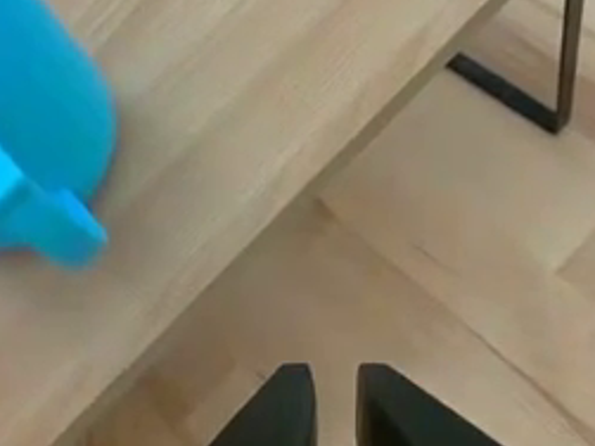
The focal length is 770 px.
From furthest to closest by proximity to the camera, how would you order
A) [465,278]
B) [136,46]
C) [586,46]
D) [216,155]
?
1. [586,46]
2. [465,278]
3. [136,46]
4. [216,155]

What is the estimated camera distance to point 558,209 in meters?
0.38

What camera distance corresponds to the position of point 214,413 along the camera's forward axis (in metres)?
0.38

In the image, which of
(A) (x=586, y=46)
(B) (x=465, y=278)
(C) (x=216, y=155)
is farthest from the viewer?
(A) (x=586, y=46)

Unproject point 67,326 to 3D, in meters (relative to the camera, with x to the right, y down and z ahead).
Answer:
(-0.079, 0.035, 0.259)

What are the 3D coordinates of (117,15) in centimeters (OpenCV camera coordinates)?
(-7.2, -8.2, 30.7)

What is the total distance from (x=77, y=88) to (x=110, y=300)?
7.0 centimetres

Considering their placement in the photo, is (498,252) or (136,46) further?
(498,252)

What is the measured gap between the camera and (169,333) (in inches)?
9.88

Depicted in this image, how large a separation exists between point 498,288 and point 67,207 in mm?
223

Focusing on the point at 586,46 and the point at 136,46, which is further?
the point at 586,46

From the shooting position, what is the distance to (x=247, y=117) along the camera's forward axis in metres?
0.27

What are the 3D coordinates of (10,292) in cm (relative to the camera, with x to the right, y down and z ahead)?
(-10.2, 2.5, 27.0)

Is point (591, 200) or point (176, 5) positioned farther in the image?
point (591, 200)

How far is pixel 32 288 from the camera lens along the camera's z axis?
0.27 meters

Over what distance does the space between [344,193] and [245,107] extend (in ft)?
0.48

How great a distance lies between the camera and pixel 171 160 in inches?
10.76

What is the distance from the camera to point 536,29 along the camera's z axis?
42.2 centimetres

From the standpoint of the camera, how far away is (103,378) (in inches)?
9.76

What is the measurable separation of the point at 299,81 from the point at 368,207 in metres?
0.14

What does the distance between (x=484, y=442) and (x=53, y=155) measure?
191mm

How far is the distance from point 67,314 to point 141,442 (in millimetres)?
143

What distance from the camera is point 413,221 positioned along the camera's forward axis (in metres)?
0.39
